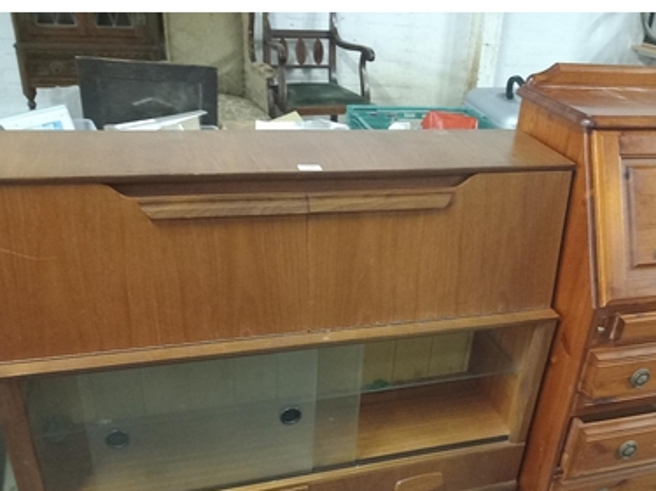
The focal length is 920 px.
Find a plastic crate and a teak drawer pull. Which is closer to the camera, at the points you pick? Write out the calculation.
Plastic crate: at (401, 116), depth ≈ 314.1 cm
Teak drawer pull: at (287, 203), depth ≈ 196.7 cm
Comparison: 196.7 < 314.1
Answer: teak drawer pull
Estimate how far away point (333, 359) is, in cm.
230.6
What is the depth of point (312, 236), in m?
2.017
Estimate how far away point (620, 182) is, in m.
2.126
